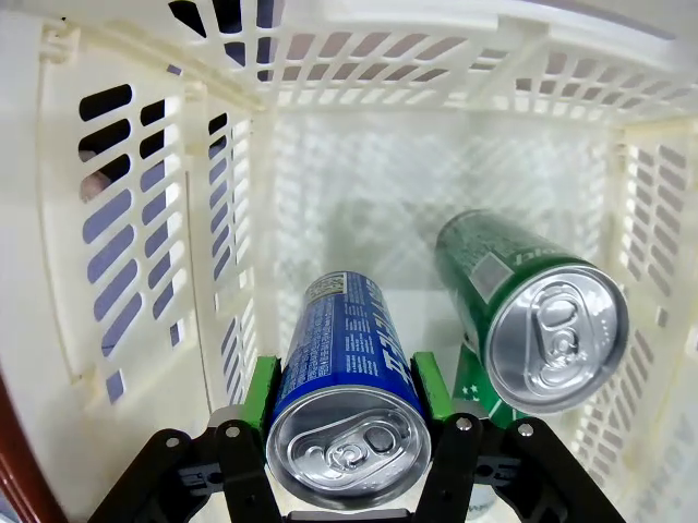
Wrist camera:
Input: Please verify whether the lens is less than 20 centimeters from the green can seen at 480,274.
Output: yes
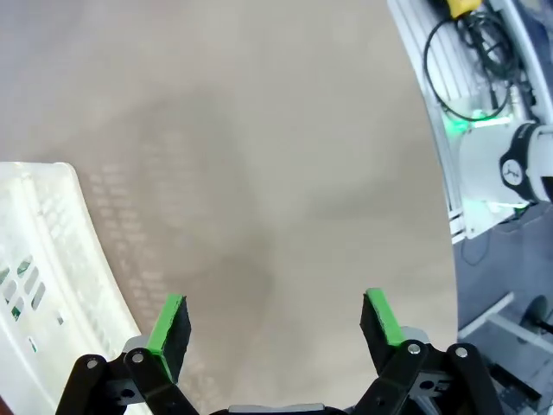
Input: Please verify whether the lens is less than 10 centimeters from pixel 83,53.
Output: no
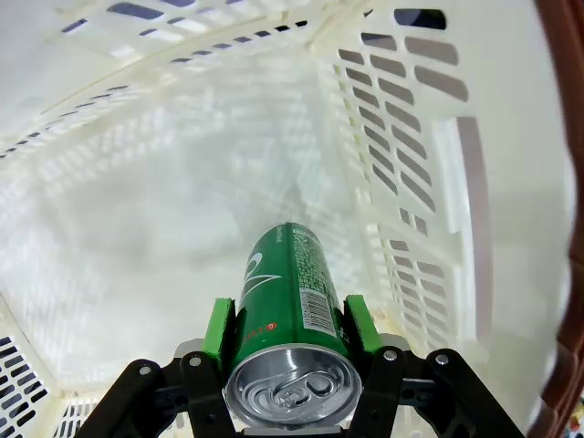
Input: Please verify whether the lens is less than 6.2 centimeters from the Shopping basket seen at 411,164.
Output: no
